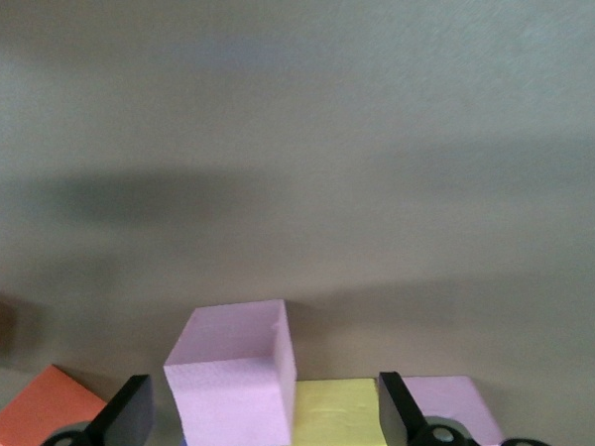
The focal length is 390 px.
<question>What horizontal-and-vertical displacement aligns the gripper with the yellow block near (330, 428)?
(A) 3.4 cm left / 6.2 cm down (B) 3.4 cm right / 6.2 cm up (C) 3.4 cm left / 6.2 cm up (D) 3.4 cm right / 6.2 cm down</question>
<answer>(D) 3.4 cm right / 6.2 cm down</answer>
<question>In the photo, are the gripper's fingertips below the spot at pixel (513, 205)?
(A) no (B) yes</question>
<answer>(B) yes</answer>
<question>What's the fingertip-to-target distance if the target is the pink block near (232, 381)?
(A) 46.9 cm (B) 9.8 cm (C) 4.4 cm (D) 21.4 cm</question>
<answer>(C) 4.4 cm</answer>
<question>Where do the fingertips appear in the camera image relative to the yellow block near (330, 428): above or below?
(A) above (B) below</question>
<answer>(A) above</answer>
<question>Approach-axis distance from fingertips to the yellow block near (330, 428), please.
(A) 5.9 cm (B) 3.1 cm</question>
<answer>(A) 5.9 cm</answer>
